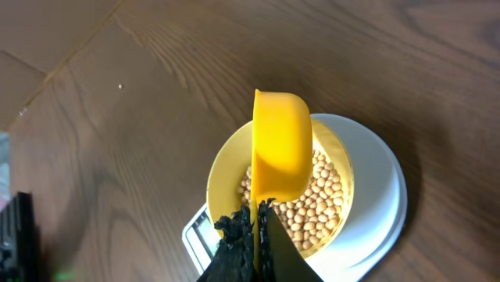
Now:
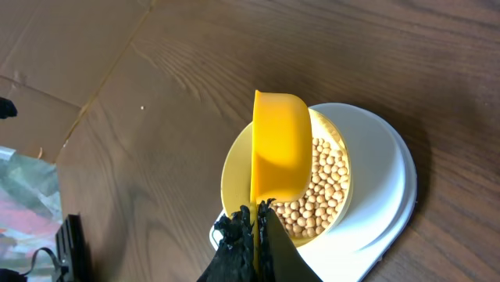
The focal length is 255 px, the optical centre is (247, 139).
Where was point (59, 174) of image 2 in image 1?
[12, 144]
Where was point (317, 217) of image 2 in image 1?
[305, 231]
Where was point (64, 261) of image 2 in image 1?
[7, 244]
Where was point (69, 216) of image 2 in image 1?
[19, 194]
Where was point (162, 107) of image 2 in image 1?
[142, 89]
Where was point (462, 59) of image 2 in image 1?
[461, 91]
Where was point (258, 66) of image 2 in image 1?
[254, 62]
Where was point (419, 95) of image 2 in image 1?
[416, 119]
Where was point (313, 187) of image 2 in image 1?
[304, 199]
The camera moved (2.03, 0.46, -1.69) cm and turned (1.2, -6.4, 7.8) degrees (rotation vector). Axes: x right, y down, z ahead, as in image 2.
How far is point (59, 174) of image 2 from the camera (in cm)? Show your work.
In image 1: (12, 144)
Lens distortion: small
With the camera's turn undone = (12, 144) rotated by (-1.2, 6.4, -7.8) degrees = (62, 176)
Parallax in x = 62 - 59 = 3 px, too small to triangulate
Depth ≈ 75.1 cm
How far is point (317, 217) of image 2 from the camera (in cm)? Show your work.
In image 1: (305, 231)
Lens distortion: small
With the camera's turn undone = (305, 231) rotated by (-1.2, 6.4, -7.8) degrees = (349, 229)
Parallax in x = 349 - 317 = 32 px
Pixels from centre = 349 - 247 = 102 px
Depth = (focal length * move right - pixels from centre * move ahead) / parallax = (255 * 2.03 - 102 * (-1.69)) / 32 = (517.65 - (-172.38)) / 32 = 690.03 / 32 = 21.6 cm
